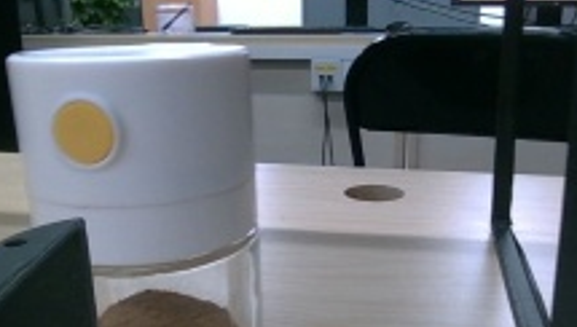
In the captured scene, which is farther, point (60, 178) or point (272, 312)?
point (272, 312)

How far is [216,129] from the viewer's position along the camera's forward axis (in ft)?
0.461

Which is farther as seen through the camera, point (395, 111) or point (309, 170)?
point (395, 111)

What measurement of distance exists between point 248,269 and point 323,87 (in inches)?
57.08

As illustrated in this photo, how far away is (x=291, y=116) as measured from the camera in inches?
64.44

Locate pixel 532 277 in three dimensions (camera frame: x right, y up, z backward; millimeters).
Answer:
(132, -61, -304)

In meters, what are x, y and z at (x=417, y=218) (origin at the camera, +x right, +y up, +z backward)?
(0.093, -0.040, -0.414)

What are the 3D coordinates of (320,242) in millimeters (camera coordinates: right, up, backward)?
(21, -52, -376)

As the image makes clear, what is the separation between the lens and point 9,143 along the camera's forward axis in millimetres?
1486

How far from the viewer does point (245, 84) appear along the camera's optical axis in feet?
0.493

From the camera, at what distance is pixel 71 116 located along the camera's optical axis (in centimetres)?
13.0

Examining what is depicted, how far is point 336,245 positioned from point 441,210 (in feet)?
0.348

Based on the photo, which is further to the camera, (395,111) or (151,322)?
(395,111)

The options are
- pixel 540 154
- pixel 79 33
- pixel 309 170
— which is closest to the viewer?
pixel 309 170

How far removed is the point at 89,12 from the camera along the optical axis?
4599mm

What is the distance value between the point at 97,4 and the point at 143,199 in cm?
486.3

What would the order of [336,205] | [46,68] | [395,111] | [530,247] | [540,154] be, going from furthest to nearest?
[540,154] > [395,111] > [336,205] > [530,247] > [46,68]

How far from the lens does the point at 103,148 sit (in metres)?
0.131

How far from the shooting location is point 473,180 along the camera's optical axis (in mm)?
512

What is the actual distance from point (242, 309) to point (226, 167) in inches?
1.65

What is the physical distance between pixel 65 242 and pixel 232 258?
2.69 inches

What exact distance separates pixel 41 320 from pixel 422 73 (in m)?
0.867

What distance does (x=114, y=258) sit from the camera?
0.139m
